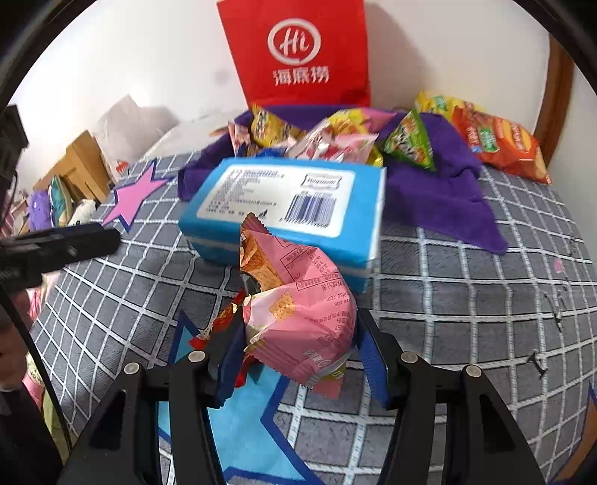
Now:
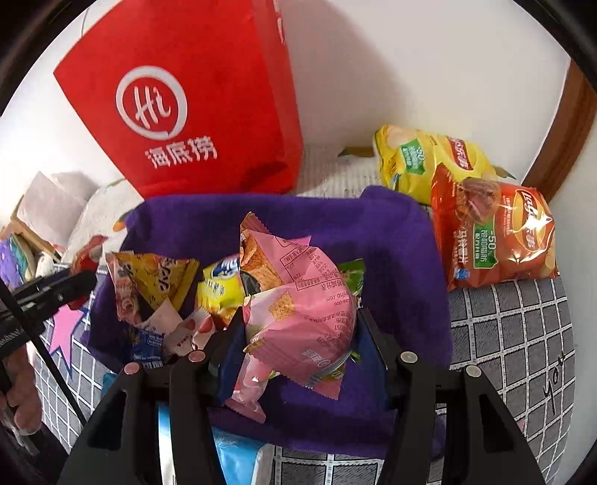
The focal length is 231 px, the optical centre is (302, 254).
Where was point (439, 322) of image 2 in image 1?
[467, 153]
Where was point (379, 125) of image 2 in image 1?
[418, 91]
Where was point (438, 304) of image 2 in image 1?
[464, 149]
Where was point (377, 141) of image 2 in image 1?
[418, 100]
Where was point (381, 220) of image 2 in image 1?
[425, 122]
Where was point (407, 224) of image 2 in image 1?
[440, 123]
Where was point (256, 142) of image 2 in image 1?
[354, 75]
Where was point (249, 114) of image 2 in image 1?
[353, 59]
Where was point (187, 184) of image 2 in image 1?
[296, 99]
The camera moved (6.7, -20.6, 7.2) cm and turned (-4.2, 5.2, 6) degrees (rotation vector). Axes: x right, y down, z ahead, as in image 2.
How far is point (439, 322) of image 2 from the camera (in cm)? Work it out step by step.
Same point in image 1: (467, 153)
Lens distortion: too large to triangulate
Depth ≈ 14.1 cm
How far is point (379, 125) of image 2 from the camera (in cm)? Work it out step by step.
Same point in image 1: (418, 91)
Lens distortion: too large to triangulate
Depth ≈ 27.5 cm
